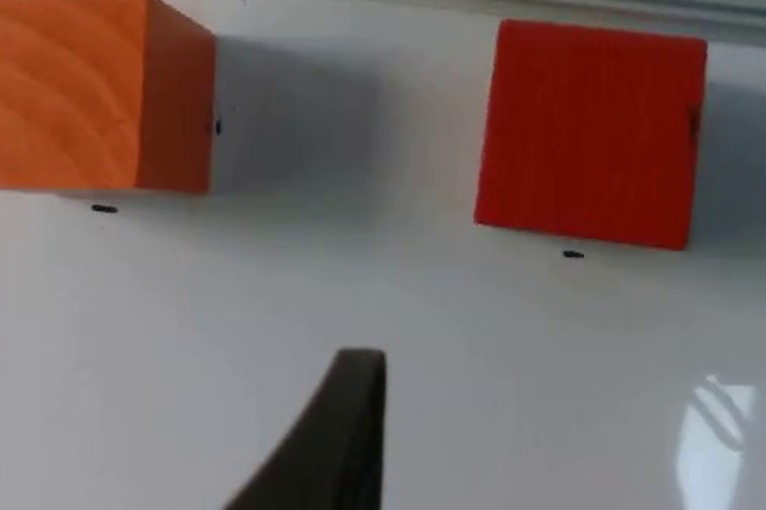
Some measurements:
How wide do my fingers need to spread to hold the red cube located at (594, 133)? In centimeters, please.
4.5 centimeters
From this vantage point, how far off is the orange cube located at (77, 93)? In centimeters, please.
21.9 centimeters
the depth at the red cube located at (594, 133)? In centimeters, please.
20.3 centimeters
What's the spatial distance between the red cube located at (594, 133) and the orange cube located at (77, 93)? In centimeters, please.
11.8 centimeters
